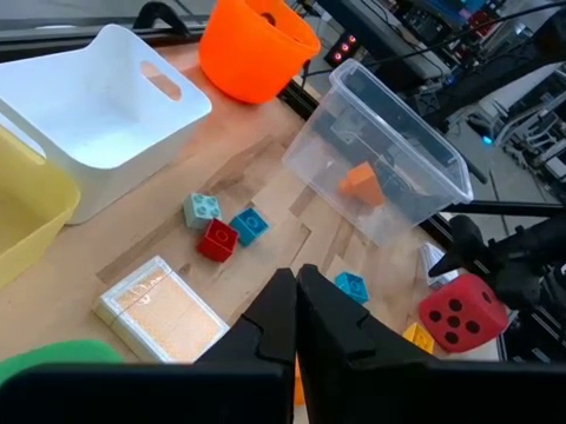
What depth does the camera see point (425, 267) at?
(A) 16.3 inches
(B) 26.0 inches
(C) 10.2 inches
B
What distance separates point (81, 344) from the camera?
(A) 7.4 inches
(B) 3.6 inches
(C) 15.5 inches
A
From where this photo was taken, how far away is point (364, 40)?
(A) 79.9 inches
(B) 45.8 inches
B
